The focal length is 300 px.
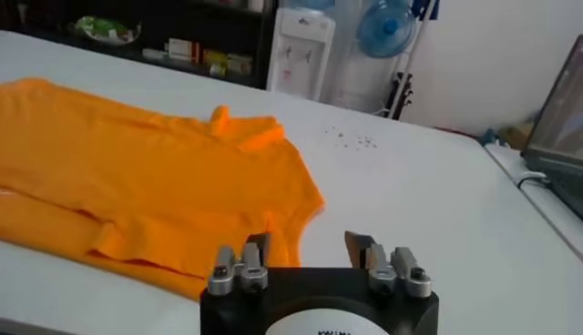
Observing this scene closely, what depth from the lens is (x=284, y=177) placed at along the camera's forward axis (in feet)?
1.465

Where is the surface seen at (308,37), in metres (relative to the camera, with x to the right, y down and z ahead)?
(0.067, -0.659, 1.489)

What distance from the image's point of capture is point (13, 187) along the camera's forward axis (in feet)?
1.088

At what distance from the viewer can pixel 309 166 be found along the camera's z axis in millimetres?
489

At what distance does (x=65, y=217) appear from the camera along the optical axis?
12.24 inches

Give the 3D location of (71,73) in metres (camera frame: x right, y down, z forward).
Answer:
(-0.460, -0.201, 0.615)

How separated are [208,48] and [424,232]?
73.07 inches

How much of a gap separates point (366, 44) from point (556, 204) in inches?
46.83

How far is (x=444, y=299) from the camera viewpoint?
1.048 ft

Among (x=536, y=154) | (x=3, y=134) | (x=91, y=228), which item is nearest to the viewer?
(x=91, y=228)

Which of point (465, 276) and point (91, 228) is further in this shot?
point (465, 276)

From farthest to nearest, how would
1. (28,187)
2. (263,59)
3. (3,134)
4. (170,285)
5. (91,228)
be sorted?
(263,59), (3,134), (28,187), (91,228), (170,285)

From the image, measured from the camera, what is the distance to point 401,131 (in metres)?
0.682

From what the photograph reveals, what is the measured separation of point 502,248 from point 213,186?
40.2cm

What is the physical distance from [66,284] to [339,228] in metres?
0.283

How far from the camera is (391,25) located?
1346 mm

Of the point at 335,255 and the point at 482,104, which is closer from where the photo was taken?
the point at 335,255

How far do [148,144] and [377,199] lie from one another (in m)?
0.355

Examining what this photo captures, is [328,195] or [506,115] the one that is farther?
[506,115]

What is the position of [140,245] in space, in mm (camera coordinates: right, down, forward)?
(-154, 74, 299)

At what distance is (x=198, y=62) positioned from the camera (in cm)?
188.6

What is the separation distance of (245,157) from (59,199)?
0.239 m

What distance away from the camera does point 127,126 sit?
1.581 ft
